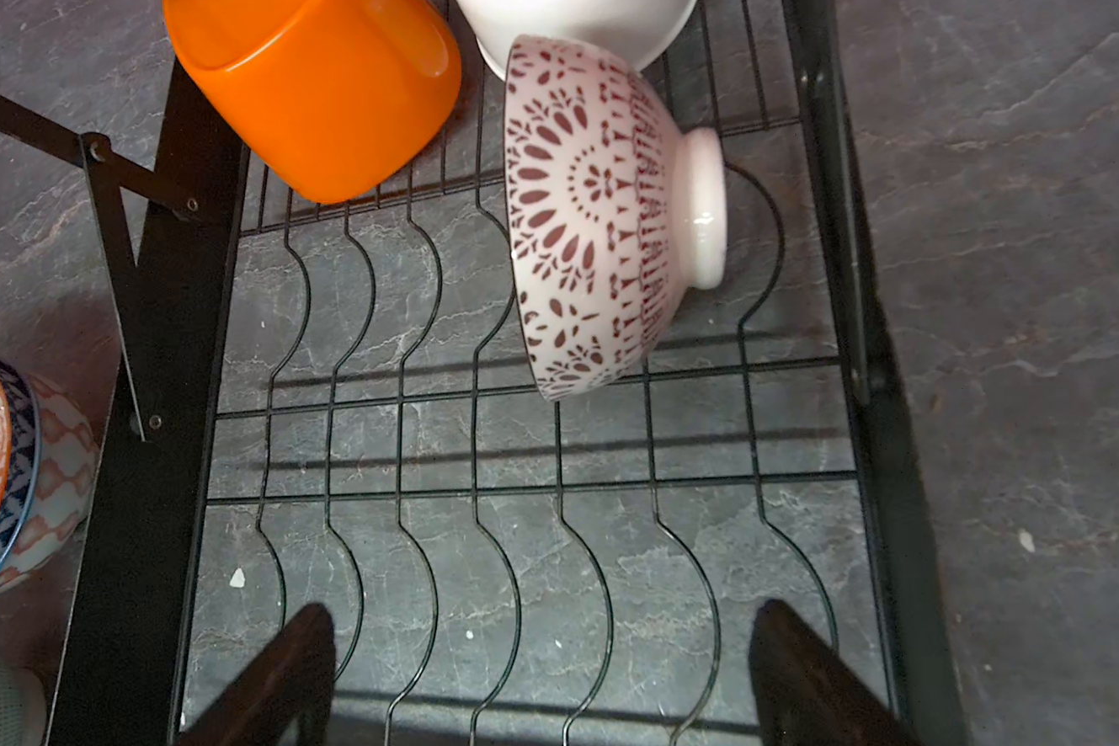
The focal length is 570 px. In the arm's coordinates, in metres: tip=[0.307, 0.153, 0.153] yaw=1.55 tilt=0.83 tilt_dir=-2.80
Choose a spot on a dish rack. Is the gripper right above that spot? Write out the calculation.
Dish rack: pixel (540, 557)
Where the gripper would land: (657, 560)
Offset right in the image: about -0.048 m
Offset up in the image: about -0.001 m
Image right, in the arm's axes = (cos(yaw), sin(yaw)) = (cos(1.55), sin(1.55)) = (0.021, 1.000)
Image up, in the arm's axes = (-sin(yaw), cos(yaw)) = (-1.000, 0.021)
Move = offset right * image right + offset up * image up = -0.048 * (0.021, 1.000) + (-0.001) * (-1.000, 0.021) = (0.000, -0.048) m
New position = tip + move = (0.307, 0.153) + (0.000, -0.048) = (0.307, 0.105) m
Distance to move = sqrt(0.000^2 + (-0.048)^2) = 0.048 m
Lined up (within 0.02 m)? 0.048 >= 0.02, so no
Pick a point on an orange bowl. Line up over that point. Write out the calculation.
Orange bowl: pixel (311, 39)
Where the gripper would land: (657, 560)
Offset right in the image: about -0.101 m
Offset up in the image: about 0.174 m
Image right, in the arm's axes = (cos(yaw), sin(yaw)) = (cos(1.55), sin(1.55)) = (0.021, 1.000)
Image up, in the arm's axes = (-sin(yaw), cos(yaw)) = (-1.000, 0.021)
Move = offset right * image right + offset up * image up = -0.101 * (0.021, 1.000) + 0.174 * (-1.000, 0.021) = (-0.176, -0.097) m
New position = tip + move = (0.307, 0.153) + (-0.176, -0.097) = (0.131, 0.056) m
Distance to move = sqrt((-0.176)^2 + (-0.097)^2) = 0.201 m
Lined up before the move (within 0.02 m)? 0.201 >= 0.02, so no
